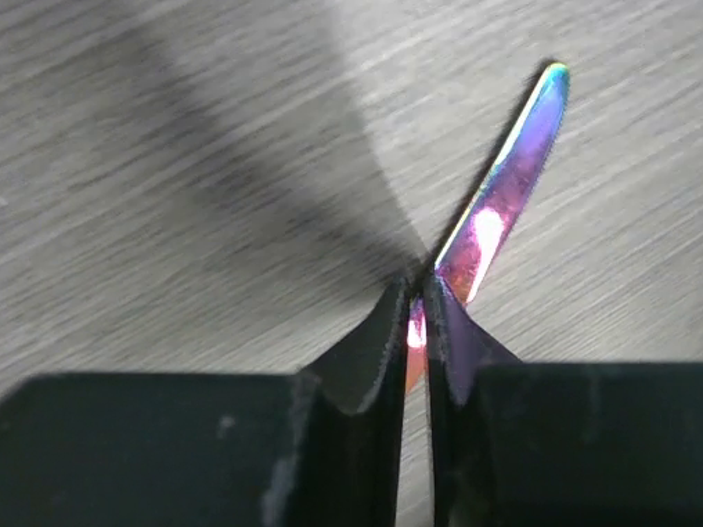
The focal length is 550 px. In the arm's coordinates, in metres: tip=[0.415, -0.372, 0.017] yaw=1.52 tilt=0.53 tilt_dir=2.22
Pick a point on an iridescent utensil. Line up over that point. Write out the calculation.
Iridescent utensil: at (486, 223)
Going straight down, the gripper lands at: (416, 276)
Offset right in the picture: about 0.020 m
Offset up in the picture: about 0.014 m
Picture right, in the arm's axes = (cos(yaw), sin(yaw)) = (cos(1.52), sin(1.52)) = (0.051, 0.999)
Picture up, in the arm's axes = (-sin(yaw), cos(yaw)) = (-0.999, 0.051)
Move = offset right * picture right + offset up * picture up = 0.020 * (0.051, 0.999) + 0.014 * (-0.999, 0.051) = (-0.013, 0.021) m
New position = tip + move = (0.415, -0.372) + (-0.013, 0.021) = (0.402, -0.351) m
Distance to move = sqrt((-0.013)^2 + 0.021^2) = 0.025 m
Lined up already (within 0.02 m)? 0.025 >= 0.02, so no
